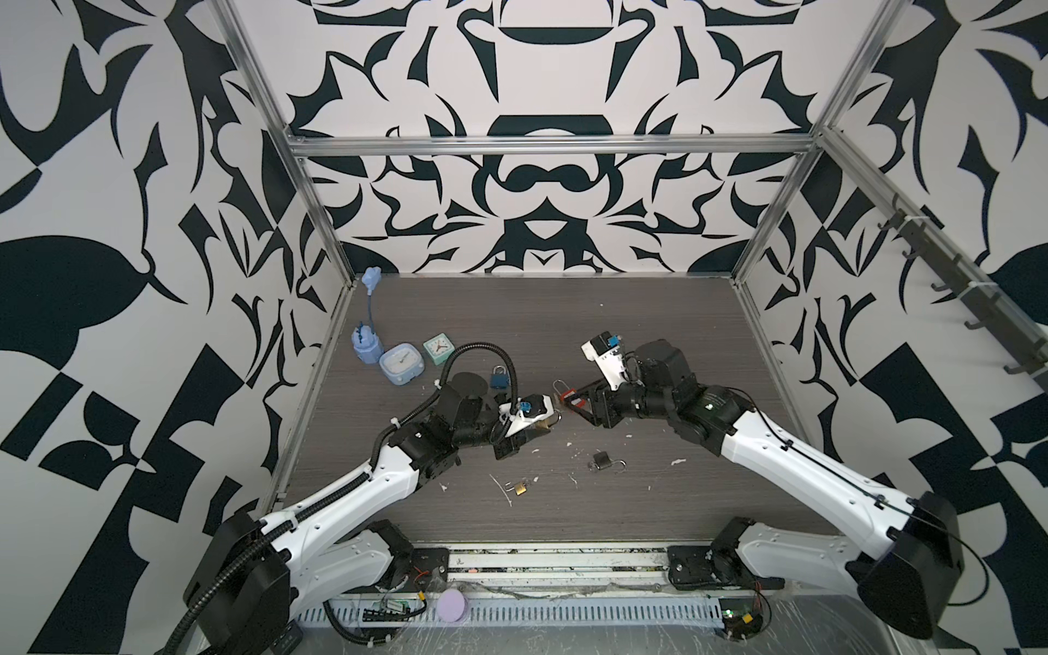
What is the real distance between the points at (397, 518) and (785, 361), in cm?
102.5
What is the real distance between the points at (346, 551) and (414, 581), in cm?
22.1
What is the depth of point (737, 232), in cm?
117.8
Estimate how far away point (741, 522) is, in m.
0.686
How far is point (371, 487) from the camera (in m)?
0.506
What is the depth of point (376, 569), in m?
0.618
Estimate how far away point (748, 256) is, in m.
1.210
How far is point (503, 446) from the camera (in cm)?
69.4
